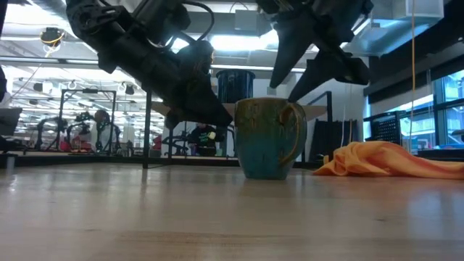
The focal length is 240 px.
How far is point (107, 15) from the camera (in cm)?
34.0
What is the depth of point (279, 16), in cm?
33.4
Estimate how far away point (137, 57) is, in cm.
34.5
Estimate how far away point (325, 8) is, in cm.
27.1
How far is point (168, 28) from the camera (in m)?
0.363
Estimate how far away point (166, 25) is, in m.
0.359
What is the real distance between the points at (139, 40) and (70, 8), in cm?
11.2
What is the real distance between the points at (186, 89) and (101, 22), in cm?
15.2
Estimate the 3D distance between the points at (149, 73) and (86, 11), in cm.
12.7
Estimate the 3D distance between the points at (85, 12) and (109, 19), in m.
0.037
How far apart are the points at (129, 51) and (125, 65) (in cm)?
2.4
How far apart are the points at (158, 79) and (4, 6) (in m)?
0.317
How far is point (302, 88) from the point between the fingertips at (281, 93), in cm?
2.8
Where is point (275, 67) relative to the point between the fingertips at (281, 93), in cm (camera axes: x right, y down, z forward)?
-1.0, -3.1, -0.9
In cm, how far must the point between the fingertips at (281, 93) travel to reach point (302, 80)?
3.6
